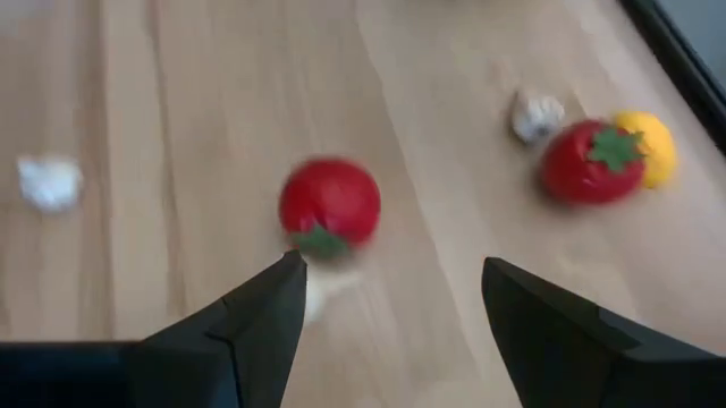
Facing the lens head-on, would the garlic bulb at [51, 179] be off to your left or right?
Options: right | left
right
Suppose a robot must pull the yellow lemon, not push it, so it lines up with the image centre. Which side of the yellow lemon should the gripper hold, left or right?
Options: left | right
left
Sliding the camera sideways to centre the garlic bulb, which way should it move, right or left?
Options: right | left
left
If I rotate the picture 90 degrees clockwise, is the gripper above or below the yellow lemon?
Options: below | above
above
